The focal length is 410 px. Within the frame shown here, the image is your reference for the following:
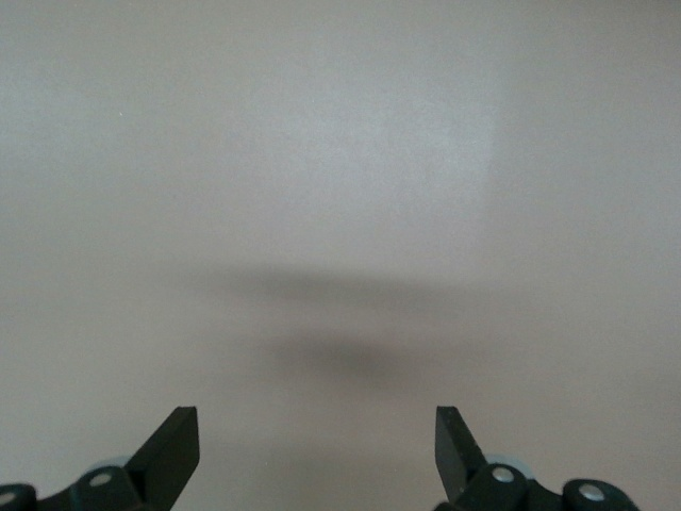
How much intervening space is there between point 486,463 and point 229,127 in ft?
1.295

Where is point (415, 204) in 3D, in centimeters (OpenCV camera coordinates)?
(7.3, -5.6, 42.2)

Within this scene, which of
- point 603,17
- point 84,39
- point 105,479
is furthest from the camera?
point 84,39

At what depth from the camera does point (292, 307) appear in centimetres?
44.2

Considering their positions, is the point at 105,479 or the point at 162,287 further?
the point at 162,287

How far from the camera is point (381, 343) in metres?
0.442

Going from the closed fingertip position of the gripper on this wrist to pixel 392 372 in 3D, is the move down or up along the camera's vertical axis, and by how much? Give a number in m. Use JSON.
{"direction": "down", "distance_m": 0.058}

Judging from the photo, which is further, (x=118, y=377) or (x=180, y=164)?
(x=118, y=377)

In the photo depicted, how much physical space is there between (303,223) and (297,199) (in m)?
0.025

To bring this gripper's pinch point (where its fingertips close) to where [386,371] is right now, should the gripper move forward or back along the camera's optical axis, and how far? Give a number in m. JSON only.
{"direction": "forward", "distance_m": 0.281}

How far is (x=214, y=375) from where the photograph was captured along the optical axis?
455 mm

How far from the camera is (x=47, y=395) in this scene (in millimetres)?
469

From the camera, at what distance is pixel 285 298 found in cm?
44.1

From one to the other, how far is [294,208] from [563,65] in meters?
0.299

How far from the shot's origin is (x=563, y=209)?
41.5 cm

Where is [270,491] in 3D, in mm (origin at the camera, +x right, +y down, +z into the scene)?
(-84, 265, 470)

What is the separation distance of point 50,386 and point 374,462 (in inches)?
14.88

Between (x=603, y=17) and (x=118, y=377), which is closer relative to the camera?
(x=603, y=17)

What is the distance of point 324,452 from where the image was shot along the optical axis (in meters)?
0.460

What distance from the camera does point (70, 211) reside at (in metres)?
0.441

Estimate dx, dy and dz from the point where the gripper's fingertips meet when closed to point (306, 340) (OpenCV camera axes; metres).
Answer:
(-0.029, 0.024, 0.281)

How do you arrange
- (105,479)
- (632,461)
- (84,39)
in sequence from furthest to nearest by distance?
(632,461) → (84,39) → (105,479)

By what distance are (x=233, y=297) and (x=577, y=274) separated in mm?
361

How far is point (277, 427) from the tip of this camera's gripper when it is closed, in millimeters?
327

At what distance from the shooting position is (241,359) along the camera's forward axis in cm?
45.2

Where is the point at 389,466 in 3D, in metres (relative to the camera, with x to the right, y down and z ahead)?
(0.052, 0.231, 0.458)

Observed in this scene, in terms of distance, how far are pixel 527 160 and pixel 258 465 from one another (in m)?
0.440
